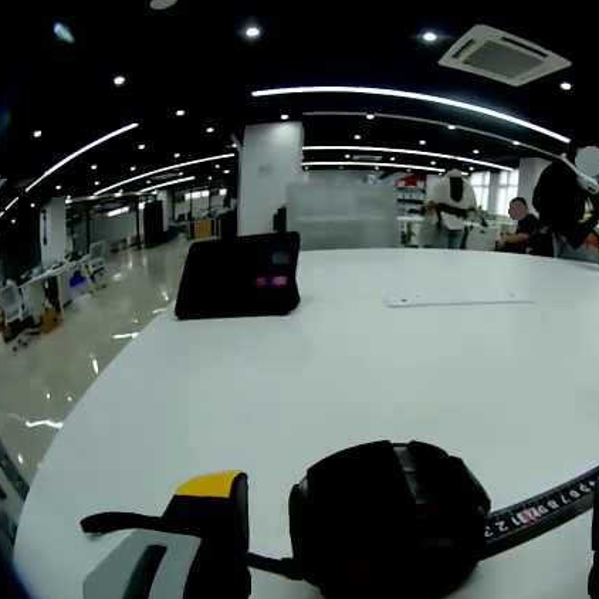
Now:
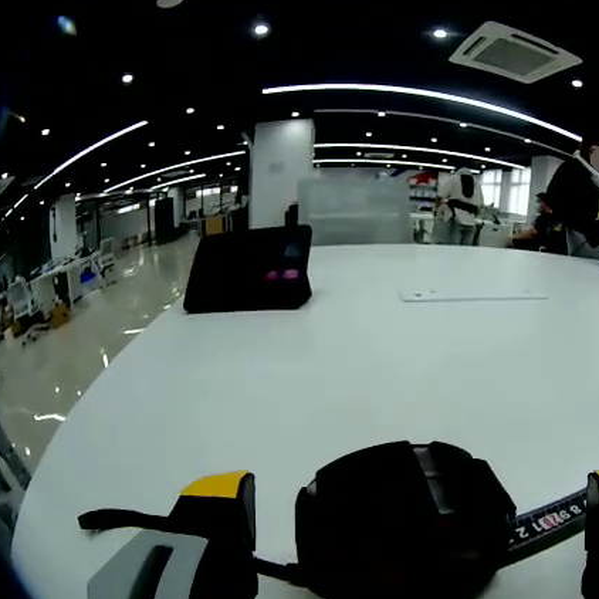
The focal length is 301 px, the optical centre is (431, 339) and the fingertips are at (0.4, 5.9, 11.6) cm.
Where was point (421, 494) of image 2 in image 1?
[400, 488]
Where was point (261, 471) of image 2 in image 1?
[253, 472]
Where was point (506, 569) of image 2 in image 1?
[486, 561]
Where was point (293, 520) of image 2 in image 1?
[286, 516]
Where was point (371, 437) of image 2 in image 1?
[356, 437]
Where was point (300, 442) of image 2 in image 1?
[290, 443]
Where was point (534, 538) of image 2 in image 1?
[513, 531]
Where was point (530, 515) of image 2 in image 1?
[508, 510]
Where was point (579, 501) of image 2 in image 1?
[557, 497]
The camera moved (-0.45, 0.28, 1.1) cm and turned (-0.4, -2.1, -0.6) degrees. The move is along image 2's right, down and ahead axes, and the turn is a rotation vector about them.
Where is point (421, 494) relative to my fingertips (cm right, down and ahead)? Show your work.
Match in image 1: (400, 488)
Lens distortion: too large to triangulate
Depth by eye ≈ 7.8 cm
Right of the camera ≈ -0.3 cm
Down from the camera ≈ 4.5 cm
From the fingertips = (right, down, depth) − fingertips = (-0.3, 4.5, 7.8) − (0.4, 5.9, 11.6) = (-0.7, -1.4, -3.8) cm
Between the fingers? maybe
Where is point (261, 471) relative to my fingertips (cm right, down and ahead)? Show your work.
Match in image 1: (253, 472)
Lens distortion: too large to triangulate
Depth by eye ≈ 16.6 cm
Right of the camera ≈ -11.5 cm
Down from the camera ≈ 9.0 cm
From the fingertips = (right, down, depth) − fingertips = (-11.5, 9.0, 16.6) − (0.4, 5.9, 11.6) = (-11.9, 3.1, 5.0) cm
Between the fingers? no
